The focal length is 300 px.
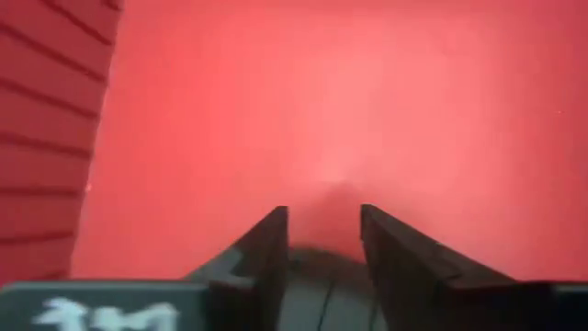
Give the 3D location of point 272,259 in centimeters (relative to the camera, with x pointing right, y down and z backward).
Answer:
(-0.5, 2.2, -7.1)

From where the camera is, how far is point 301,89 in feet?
0.66

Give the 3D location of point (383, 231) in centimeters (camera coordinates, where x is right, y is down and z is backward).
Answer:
(2.5, 1.8, -8.2)

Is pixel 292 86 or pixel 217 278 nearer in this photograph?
pixel 217 278

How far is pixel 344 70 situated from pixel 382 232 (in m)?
0.14

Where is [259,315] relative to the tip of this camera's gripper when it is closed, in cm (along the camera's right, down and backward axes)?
(-1.8, 1.1, 5.0)

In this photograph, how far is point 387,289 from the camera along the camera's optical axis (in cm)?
8.1

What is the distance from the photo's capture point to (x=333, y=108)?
197 mm

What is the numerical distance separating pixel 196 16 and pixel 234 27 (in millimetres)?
33

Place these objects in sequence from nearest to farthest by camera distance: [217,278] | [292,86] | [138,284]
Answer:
[138,284]
[217,278]
[292,86]

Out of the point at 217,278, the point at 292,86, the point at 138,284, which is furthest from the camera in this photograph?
the point at 292,86

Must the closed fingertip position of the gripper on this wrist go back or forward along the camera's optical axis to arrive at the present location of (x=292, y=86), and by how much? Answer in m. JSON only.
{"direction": "forward", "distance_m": 0.092}

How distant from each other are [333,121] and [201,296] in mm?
172

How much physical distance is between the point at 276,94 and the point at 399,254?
152 mm

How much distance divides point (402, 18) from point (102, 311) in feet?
0.71

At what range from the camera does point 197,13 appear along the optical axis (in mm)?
218

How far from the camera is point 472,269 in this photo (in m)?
0.06

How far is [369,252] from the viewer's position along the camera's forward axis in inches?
3.69

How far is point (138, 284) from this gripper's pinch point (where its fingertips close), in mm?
81

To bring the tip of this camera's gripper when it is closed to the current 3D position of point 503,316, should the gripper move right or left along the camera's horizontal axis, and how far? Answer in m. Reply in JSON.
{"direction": "right", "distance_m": 0.019}

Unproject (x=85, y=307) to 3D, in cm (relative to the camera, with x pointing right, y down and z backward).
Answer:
(-2.5, 1.7, -3.5)

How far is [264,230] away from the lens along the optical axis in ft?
0.27

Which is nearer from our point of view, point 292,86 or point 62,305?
point 62,305

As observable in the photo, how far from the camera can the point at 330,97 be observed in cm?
19.8

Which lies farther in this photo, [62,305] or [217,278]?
[217,278]

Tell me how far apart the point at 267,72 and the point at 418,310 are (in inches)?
6.90

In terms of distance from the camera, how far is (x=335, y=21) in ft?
0.66
